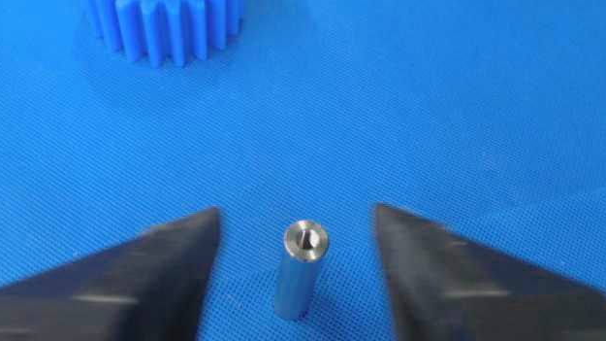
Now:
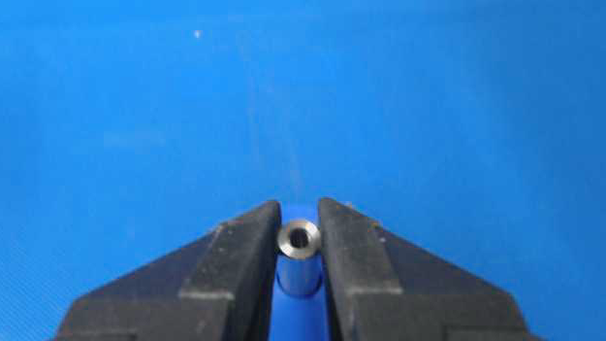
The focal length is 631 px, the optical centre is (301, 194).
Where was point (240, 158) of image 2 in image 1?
out of view
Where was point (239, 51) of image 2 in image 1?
out of view
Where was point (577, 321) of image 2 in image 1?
[402, 3]
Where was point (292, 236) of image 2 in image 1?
moved
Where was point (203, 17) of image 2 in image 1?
out of view
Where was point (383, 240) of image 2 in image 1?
on the gripper
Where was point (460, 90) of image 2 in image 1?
out of view
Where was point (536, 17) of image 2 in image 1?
out of view
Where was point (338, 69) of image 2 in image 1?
out of view
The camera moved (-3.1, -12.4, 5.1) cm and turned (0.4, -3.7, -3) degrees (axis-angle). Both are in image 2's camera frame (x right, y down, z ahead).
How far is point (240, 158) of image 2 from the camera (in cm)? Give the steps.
Match in image 1: out of view, so can't triangulate
Depth by eye ≈ 25.4 cm
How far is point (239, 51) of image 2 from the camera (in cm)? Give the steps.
Match in image 1: out of view, so can't triangulate
Depth by eye ≈ 28.6 cm
